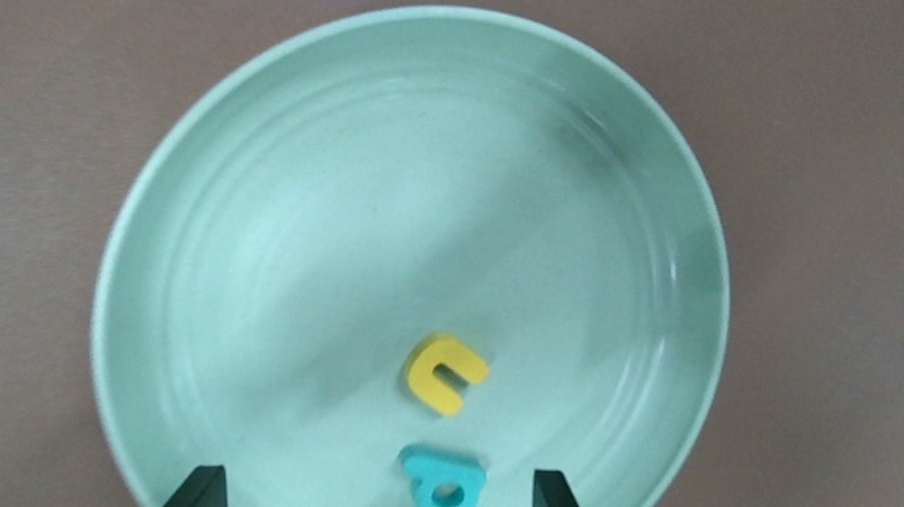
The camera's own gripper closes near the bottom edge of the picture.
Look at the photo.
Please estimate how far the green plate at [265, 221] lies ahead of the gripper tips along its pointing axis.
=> About 0.03 m
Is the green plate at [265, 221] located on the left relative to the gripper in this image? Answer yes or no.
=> Yes
